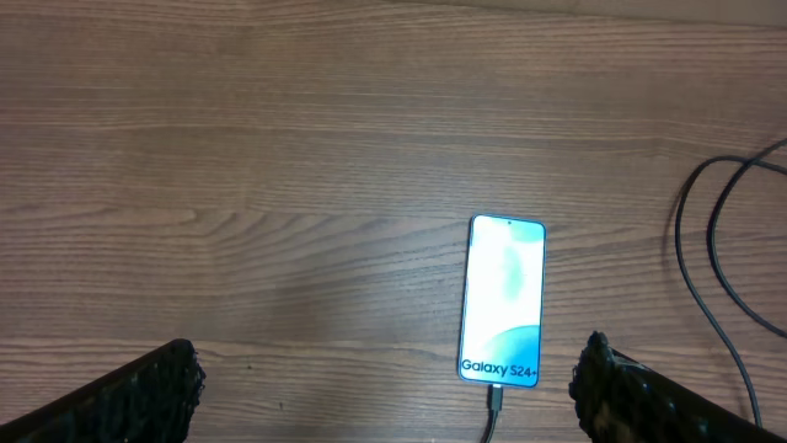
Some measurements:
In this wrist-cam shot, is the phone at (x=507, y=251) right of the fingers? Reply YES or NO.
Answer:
YES.
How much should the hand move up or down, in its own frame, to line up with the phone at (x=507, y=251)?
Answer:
Go 5.0 in down.
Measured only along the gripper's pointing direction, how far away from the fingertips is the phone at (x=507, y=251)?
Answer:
Looks like 10.6 in.
